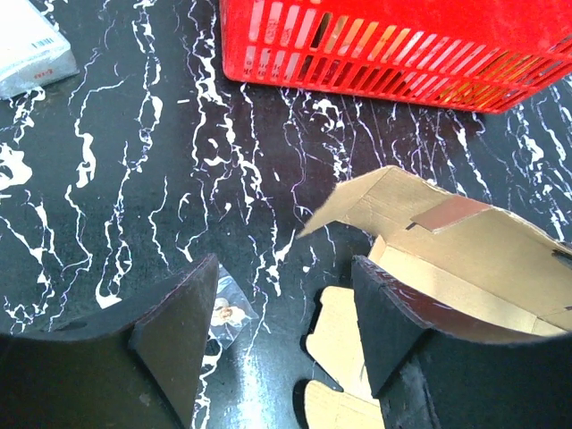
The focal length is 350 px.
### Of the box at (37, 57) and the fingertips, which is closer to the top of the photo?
the box at (37, 57)

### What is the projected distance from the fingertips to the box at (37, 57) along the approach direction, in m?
approximately 0.205 metres

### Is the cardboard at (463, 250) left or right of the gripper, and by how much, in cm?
right by 15.1 centimetres

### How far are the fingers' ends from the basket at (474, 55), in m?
approximately 0.337 metres

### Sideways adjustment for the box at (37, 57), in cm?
left by 20.9 centimetres

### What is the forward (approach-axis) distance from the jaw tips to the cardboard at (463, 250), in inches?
approximately 3.5 inches

